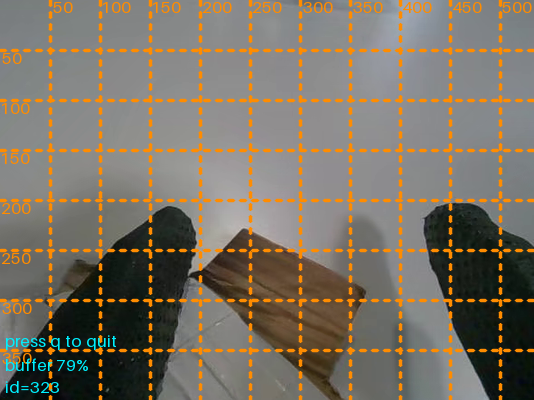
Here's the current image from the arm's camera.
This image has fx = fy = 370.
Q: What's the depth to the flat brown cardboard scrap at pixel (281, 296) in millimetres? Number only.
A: 110
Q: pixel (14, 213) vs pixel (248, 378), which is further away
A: pixel (14, 213)
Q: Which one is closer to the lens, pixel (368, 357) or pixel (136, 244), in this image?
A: pixel (136, 244)
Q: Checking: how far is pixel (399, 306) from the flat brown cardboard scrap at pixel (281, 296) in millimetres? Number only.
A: 39
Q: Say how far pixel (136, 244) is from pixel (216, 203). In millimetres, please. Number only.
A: 58
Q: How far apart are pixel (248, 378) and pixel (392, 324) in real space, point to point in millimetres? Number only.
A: 49
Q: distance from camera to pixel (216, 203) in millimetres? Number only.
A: 132
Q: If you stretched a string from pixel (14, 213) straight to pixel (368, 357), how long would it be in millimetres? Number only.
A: 117
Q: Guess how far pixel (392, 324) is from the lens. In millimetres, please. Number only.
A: 112
